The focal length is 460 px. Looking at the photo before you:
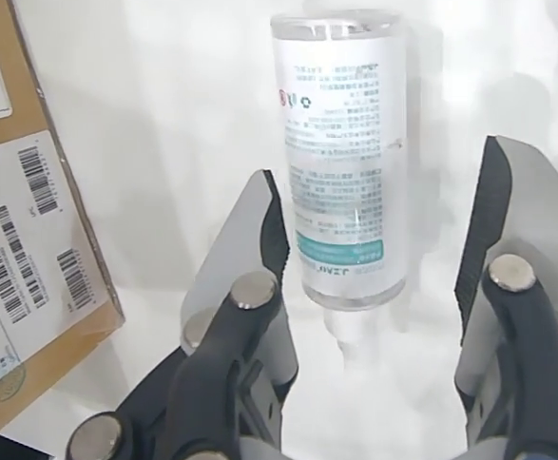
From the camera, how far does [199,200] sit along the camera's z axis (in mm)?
231

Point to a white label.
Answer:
(338,126)

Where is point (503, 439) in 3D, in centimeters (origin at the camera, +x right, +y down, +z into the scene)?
(3.1, 3.0, 6.5)

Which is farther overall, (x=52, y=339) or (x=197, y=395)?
(x=52, y=339)

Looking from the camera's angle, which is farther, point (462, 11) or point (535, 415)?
point (462, 11)

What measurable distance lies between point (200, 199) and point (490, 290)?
0.556ft

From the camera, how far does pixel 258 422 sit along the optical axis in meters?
0.085

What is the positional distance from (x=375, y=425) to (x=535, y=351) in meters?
0.194

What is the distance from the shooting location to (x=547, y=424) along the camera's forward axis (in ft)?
0.205

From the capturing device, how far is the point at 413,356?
0.694ft

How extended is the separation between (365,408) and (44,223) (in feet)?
0.598

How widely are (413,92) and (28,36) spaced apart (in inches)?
7.39

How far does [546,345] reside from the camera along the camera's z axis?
0.071 meters

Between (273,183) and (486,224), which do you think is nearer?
(486,224)

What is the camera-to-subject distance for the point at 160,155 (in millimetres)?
228

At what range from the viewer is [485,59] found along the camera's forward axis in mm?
131

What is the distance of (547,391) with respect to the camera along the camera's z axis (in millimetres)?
66

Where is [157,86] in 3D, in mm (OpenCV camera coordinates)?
(-53, -60, 209)
